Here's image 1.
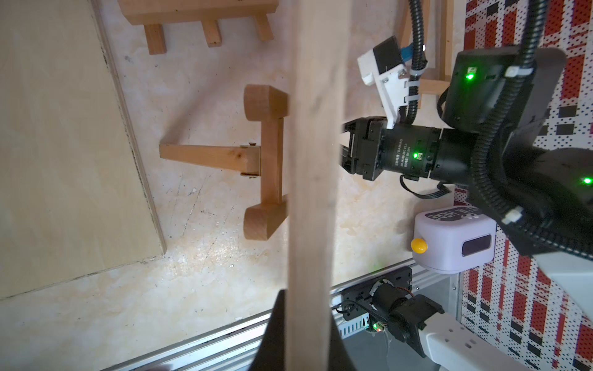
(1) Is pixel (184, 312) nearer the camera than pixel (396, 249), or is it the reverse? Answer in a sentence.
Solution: That would be pixel (184, 312).
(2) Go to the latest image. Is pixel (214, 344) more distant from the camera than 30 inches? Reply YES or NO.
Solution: NO
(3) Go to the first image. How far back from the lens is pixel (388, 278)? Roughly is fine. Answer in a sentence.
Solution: Pixel (388, 278) sits about 20 inches away.
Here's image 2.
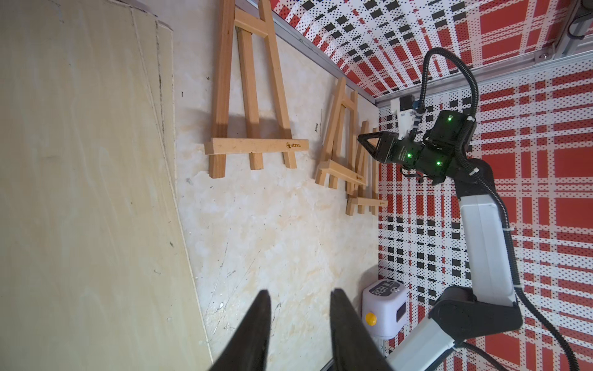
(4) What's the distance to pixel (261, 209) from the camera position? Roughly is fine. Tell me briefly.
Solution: About 15 inches from the camera.
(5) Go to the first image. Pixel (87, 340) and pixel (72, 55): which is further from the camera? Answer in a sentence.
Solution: Pixel (87, 340) is deeper.
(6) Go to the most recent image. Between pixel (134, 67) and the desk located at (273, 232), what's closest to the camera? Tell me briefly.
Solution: Closer: pixel (134, 67)
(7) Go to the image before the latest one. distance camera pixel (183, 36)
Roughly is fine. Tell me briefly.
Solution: 12 inches, roughly.
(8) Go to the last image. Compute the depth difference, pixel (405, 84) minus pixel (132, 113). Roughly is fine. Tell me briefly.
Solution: Around 19 inches deeper.
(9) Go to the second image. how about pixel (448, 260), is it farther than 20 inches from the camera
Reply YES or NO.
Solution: YES
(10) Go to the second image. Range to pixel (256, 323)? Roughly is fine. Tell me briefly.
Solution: Around 3 inches.
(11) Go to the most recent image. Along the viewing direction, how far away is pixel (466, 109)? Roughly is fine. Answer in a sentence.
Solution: The depth is 26 inches.
